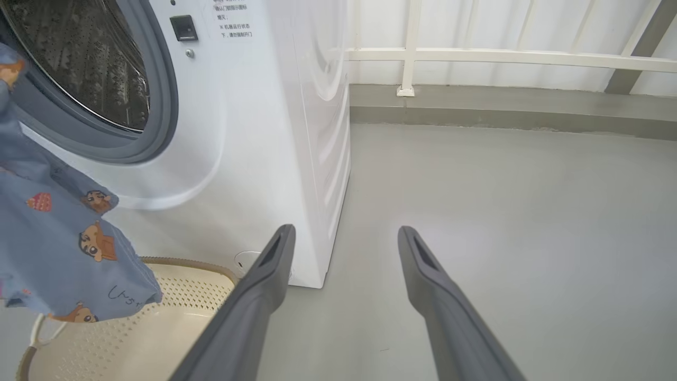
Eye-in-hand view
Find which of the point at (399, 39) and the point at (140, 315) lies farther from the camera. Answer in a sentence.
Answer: In this photo, of the point at (399, 39) and the point at (140, 315), the more distant one is the point at (399, 39).
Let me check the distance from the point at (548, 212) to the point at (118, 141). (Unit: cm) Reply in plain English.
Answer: Straight-line distance, the point at (548, 212) to the point at (118, 141): 87.3 cm.
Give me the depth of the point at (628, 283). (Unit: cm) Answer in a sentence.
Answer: The point at (628, 283) appears at a camera distance of 45.7 cm.
